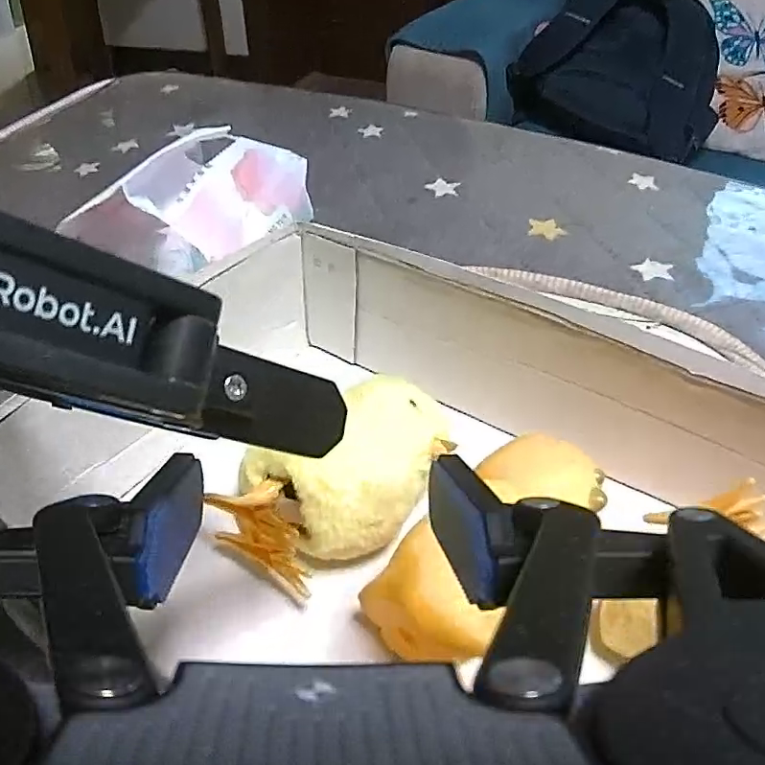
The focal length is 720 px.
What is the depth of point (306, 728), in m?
0.051
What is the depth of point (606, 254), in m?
0.400
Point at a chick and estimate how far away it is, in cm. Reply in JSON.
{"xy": [333, 509], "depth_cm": 22.3}
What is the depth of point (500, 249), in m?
0.413
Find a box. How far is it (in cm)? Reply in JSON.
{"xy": [674, 422], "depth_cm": 23.8}
